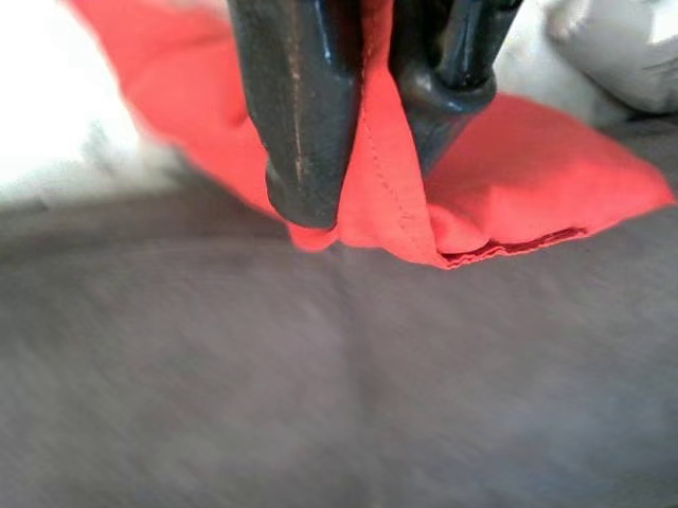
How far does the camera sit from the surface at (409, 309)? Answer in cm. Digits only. 39.5
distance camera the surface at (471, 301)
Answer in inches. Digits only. 15.2
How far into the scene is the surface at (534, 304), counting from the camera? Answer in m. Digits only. 0.381
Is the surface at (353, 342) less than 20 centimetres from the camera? nope
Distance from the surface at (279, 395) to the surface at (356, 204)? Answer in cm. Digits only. 39.0
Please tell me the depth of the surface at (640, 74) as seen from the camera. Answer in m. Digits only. 0.613
